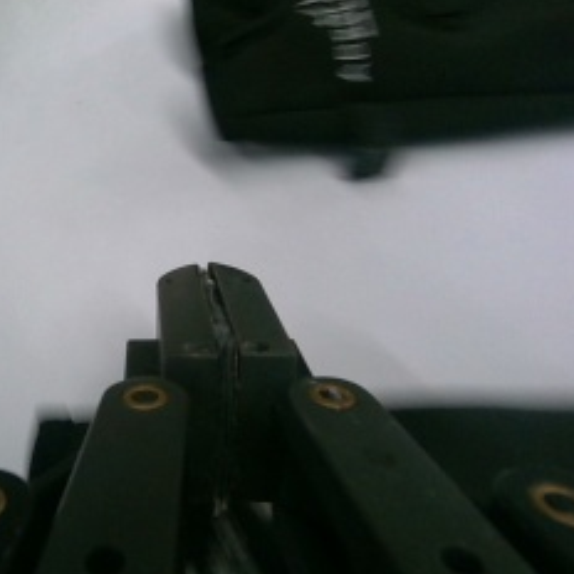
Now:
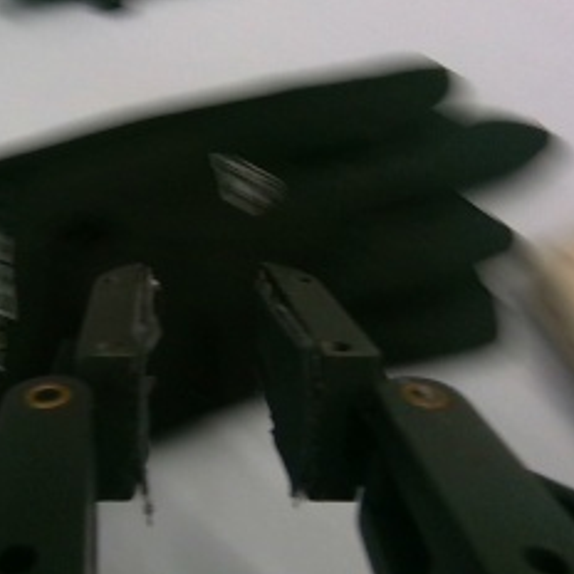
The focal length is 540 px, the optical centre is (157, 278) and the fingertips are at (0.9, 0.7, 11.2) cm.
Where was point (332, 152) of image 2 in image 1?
out of view
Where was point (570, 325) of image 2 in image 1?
out of view
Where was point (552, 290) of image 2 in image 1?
out of view
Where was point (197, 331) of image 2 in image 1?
out of view
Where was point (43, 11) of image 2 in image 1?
[266, 164]
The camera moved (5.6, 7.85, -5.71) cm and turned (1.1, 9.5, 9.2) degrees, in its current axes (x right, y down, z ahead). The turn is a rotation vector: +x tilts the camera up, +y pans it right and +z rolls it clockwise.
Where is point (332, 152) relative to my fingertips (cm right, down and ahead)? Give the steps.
Same point in image 1: out of view, so can't triangulate
Depth ≈ 17.9 cm
Right of the camera = (x - centre x) * depth / focal length = (332 - 157) * 17.9 / 540 = 5.8 cm
Down from the camera = (y - centre y) * depth / focal length = (152 - 278) * 17.9 / 540 = -4.2 cm
Offset = (right, down, depth) - fingertips = (5.8, -4.2, 17.9) - (0.9, 0.7, 11.2) = (4.9, -4.9, 6.7) cm
Is that point where the fingertips would close? no
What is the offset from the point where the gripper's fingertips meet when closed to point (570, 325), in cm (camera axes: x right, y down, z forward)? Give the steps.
Same point in image 1: out of view, so can't triangulate
Depth ≈ 13.2 cm
Right of the camera = (x - centre x) * depth / focal length = (570 - 157) * 13.2 / 540 = 10.1 cm
Down from the camera = (y - centre y) * depth / focal length = (325 - 278) * 13.2 / 540 = 1.1 cm
Offset = (right, down, depth) - fingertips = (10.1, 1.1, 13.2) - (0.9, 0.7, 11.2) = (9.2, 0.4, 2.0) cm
Is that point where the fingertips would close? no
